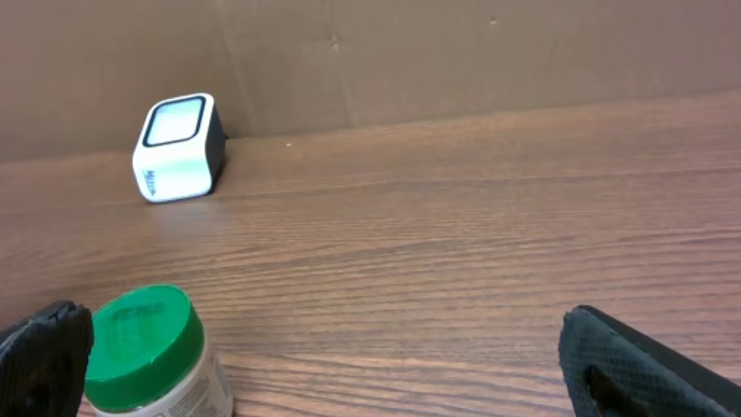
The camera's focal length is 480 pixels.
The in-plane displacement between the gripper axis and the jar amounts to 0.088m to the left and 0.129m down.
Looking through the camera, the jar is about 0.235m away.
